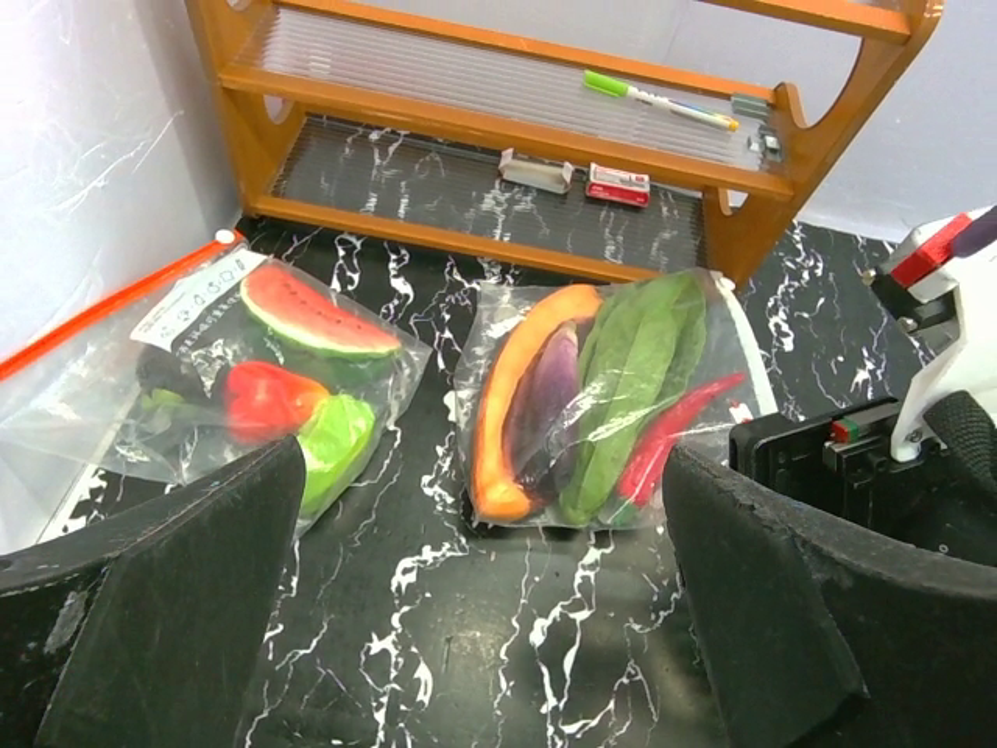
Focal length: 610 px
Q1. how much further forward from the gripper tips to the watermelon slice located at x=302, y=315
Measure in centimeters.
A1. 27.4 centimeters

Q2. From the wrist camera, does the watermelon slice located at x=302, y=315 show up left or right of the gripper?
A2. left

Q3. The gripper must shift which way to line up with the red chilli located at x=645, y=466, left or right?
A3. right

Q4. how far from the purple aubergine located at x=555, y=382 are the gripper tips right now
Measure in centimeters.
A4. 34.1 centimeters

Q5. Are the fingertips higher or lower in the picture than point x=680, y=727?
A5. higher

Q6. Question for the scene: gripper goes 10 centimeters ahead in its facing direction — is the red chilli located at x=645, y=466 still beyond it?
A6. yes

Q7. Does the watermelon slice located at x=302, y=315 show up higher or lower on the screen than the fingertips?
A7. higher

